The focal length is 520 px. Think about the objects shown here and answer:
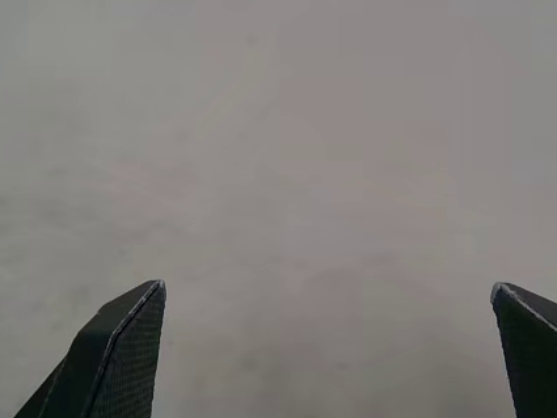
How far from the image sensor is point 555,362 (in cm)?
8.0

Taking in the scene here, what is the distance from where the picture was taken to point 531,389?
8.6cm

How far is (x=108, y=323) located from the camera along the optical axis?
0.08 metres

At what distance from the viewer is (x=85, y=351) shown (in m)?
0.08

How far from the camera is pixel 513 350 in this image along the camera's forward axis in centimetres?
9.4

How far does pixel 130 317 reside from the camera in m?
0.09

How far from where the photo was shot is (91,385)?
7.0 centimetres
